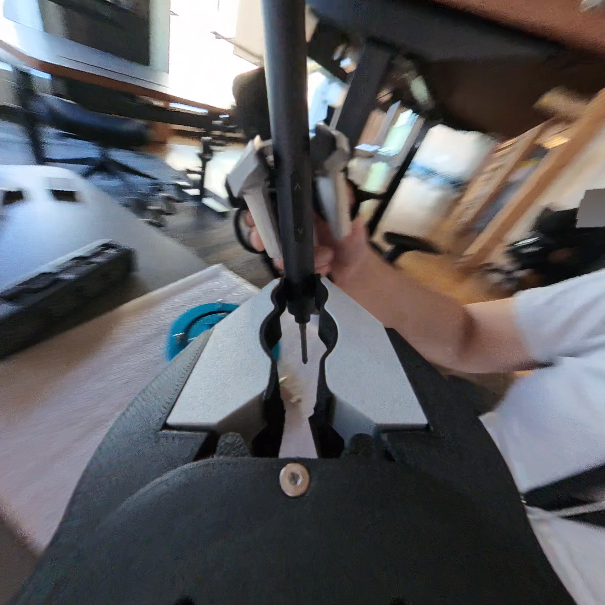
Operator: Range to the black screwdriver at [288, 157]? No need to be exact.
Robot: 0.1 m from the camera.
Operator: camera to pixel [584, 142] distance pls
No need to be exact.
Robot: 2.4 m.
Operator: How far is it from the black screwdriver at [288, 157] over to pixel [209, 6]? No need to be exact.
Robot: The distance is about 5.0 m.
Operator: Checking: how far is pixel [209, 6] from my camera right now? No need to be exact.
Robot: Estimated at 3.2 m.
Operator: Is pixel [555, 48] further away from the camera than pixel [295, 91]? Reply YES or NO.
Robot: YES
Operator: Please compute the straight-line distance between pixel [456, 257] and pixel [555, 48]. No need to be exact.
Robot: My estimate is 3.7 m.
